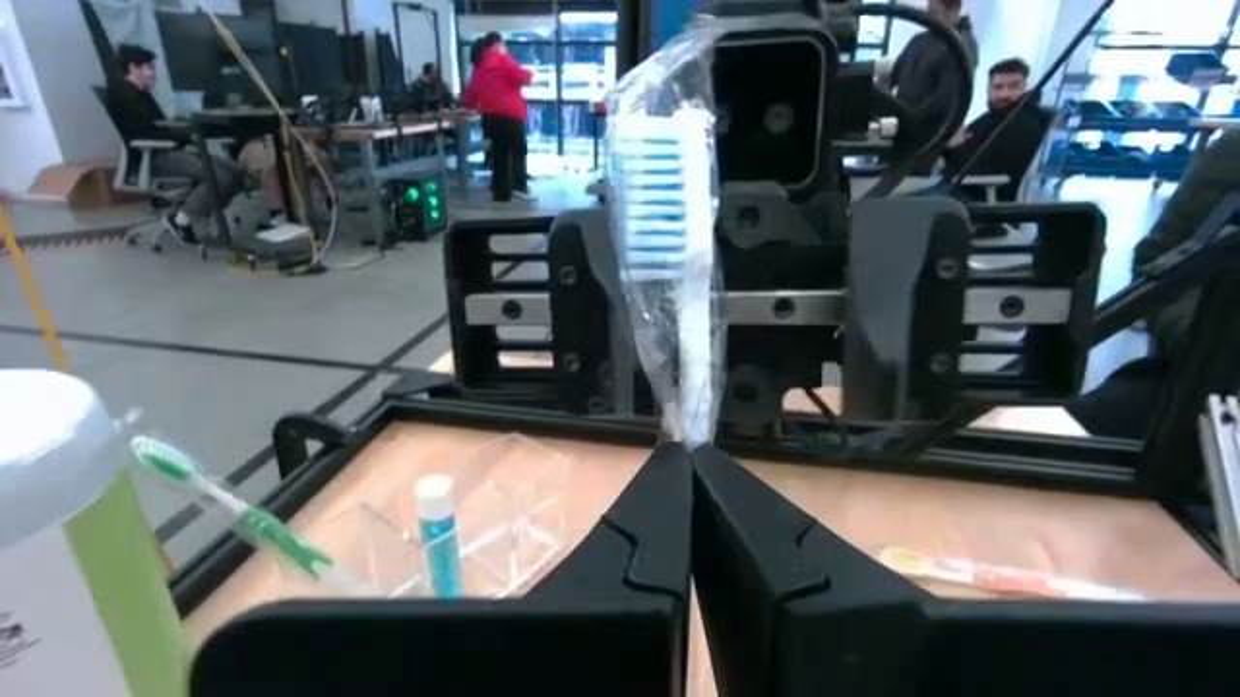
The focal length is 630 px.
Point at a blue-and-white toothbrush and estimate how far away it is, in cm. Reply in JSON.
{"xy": [657, 215], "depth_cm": 10.4}
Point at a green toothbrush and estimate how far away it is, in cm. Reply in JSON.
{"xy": [268, 533], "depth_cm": 33.9}
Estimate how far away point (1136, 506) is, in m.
0.531
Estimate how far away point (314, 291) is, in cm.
362.3
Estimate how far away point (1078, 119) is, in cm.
456.4
